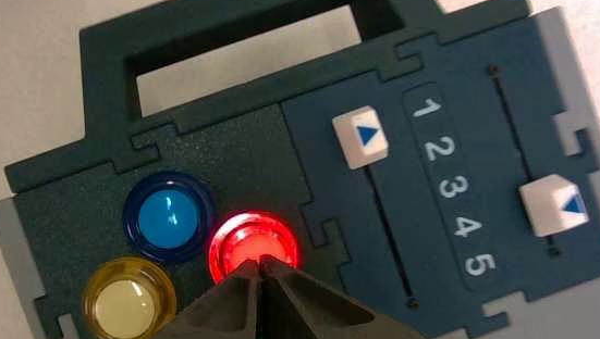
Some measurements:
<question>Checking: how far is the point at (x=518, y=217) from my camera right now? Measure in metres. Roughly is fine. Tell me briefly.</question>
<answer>Around 0.18 m.</answer>
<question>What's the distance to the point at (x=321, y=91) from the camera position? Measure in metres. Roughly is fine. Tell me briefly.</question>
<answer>0.17 m or so.</answer>
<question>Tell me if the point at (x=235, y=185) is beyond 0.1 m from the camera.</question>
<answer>yes</answer>
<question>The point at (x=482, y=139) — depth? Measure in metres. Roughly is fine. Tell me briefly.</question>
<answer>I'd say 0.18 m.</answer>
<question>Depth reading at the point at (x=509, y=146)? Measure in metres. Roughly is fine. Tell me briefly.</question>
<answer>It's 0.18 m away.</answer>
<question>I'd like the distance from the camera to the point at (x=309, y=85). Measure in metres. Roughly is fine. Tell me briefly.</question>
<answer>0.17 m, roughly.</answer>
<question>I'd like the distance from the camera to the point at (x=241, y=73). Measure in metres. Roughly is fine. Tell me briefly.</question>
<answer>Roughly 0.26 m from the viewpoint.</answer>
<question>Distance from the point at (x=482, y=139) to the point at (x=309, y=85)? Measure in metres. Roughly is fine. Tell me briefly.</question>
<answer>That's roughly 0.07 m.</answer>
